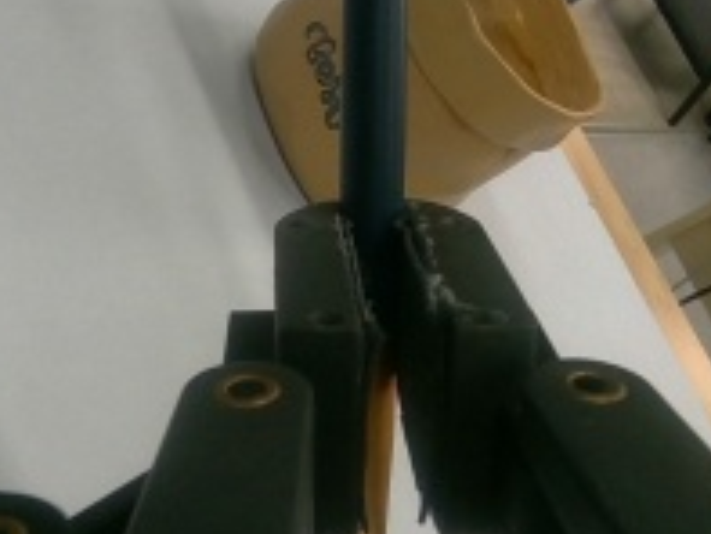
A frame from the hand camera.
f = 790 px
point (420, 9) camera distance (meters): 0.203
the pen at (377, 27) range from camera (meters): 0.107
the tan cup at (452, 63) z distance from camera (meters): 0.201
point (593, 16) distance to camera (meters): 3.203
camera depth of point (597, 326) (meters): 0.345
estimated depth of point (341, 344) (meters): 0.079
